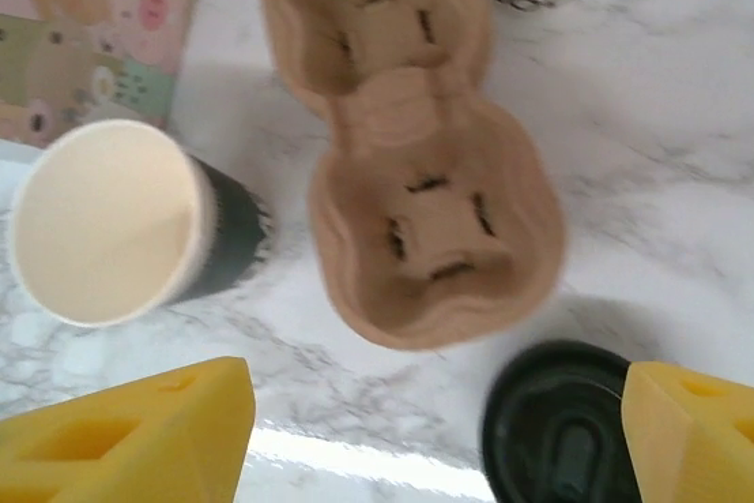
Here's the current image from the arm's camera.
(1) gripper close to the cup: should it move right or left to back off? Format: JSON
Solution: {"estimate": "right"}
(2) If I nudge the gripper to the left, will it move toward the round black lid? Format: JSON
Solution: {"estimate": false}
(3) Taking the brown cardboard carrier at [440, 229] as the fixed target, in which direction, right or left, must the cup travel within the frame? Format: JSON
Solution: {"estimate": "right"}
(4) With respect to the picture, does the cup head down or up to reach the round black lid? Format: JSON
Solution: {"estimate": "down"}
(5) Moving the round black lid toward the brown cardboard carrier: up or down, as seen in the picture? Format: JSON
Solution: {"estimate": "up"}
